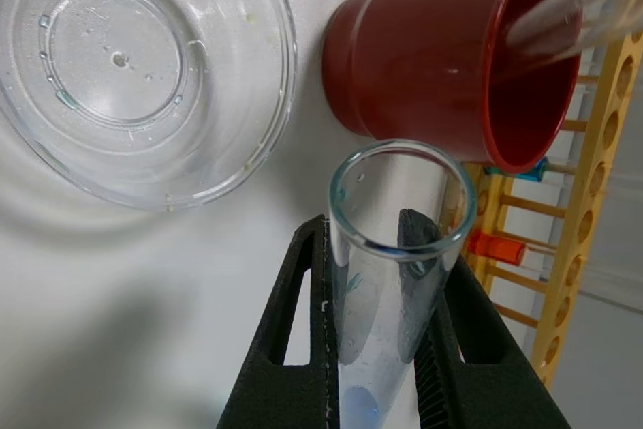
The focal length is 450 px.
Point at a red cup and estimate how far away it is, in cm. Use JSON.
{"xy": [417, 56], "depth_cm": 16.4}
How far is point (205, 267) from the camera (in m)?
0.196
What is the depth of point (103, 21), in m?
0.143
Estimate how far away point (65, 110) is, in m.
0.143
